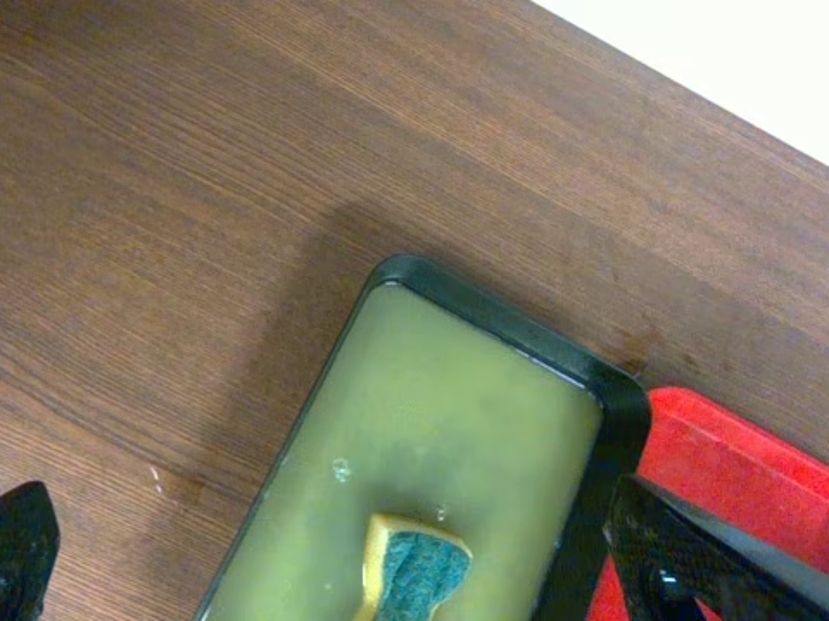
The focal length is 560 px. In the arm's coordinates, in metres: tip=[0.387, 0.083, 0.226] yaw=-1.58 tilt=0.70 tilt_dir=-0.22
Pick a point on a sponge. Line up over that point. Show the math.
Sponge: at (417, 558)
Where the gripper would land: (262, 461)
Offset right in the picture ≈ 0.081 m
Offset up in the picture ≈ -0.049 m
Picture right, in the arm's axes = (cos(yaw), sin(yaw)) = (cos(-1.58), sin(-1.58)) = (-0.009, -1.000)
Picture up, in the arm's axes = (-sin(yaw), cos(yaw)) = (1.000, -0.009)
Move = offset right * picture right + offset up * picture up = 0.081 * (-0.009, -1.000) + (-0.049) * (1.000, -0.009) = (-0.050, -0.081) m
New position = tip + move = (0.387, 0.083) + (-0.050, -0.081) = (0.337, 0.002) m
Length of the move = sqrt((-0.050)^2 + (-0.081)^2) = 0.095 m
Lined up before moving (within 0.02 m)? 0.095 >= 0.02, so no
